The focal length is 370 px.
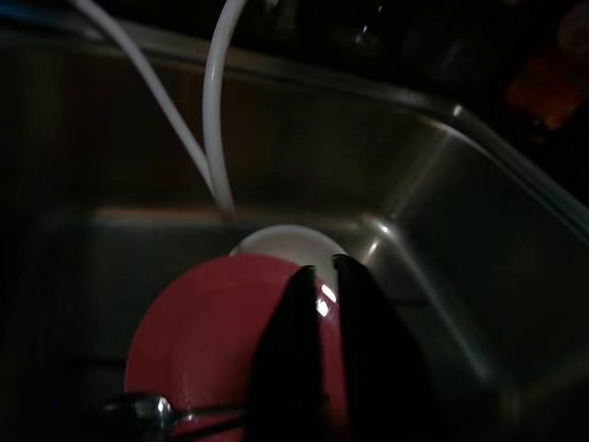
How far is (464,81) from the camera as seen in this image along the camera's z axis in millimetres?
470

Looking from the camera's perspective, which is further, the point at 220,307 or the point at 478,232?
the point at 478,232

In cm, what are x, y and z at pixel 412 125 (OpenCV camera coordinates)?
(14.0, -10.4, 44.0)

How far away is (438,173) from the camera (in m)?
0.472

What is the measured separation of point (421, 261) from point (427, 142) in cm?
15.9

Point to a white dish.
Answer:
[285,244]

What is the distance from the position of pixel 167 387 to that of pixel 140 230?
19.2 cm

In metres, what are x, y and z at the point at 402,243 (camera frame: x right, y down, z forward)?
(0.150, 0.042, 0.518)

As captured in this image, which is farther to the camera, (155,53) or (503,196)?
(503,196)

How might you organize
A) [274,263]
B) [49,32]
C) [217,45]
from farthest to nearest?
1. [274,263]
2. [49,32]
3. [217,45]

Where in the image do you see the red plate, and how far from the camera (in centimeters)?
(211, 342), 27.3 centimeters

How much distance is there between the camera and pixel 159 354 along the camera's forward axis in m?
0.258

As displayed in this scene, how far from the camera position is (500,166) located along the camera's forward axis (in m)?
0.415

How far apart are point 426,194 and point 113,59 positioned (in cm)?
38.4

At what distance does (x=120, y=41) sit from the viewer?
0.888ft

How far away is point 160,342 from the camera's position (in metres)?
0.264

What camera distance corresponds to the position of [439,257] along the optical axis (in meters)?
0.482

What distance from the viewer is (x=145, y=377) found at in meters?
0.243

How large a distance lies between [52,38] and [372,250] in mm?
397
